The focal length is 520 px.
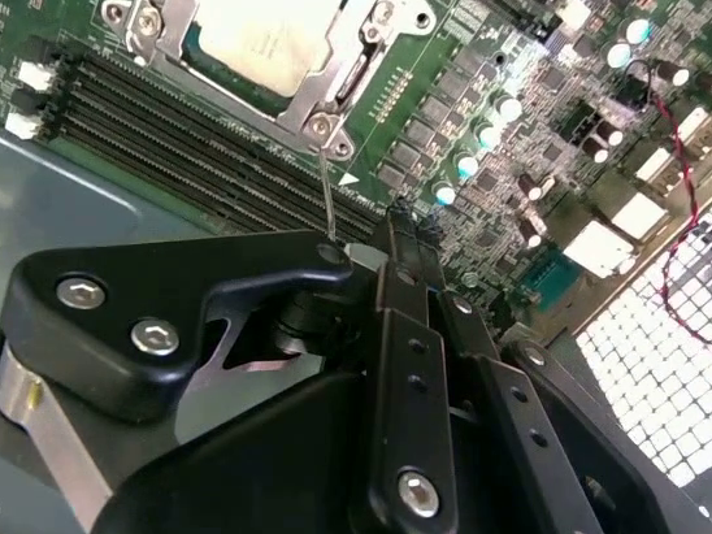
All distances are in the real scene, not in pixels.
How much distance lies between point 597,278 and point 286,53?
0.493ft

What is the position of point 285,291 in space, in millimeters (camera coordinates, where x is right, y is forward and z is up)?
(-14, 102, -5)

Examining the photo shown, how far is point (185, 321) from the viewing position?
0.08m

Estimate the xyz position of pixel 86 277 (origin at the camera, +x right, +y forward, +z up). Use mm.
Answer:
(-40, 76, -2)

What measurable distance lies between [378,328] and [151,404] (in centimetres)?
4.1

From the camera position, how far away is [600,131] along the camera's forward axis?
19.8 centimetres

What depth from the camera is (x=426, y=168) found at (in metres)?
0.21

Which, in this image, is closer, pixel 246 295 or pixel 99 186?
pixel 246 295

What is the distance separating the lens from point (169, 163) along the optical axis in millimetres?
210

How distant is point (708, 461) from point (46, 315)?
0.532 ft

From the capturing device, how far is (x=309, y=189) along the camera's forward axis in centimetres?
21.6

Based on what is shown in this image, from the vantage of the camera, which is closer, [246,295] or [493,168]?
[246,295]

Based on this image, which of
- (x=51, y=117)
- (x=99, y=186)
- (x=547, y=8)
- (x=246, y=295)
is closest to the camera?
(x=246, y=295)

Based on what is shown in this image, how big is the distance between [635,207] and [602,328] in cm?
4.8

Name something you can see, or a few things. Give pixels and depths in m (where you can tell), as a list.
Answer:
- thin wire lever (329, 194)
- cpu cover (342, 76): 0.188 m

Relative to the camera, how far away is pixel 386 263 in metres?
0.12

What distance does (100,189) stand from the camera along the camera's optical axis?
21.1cm

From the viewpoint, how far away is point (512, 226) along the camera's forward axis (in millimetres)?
224
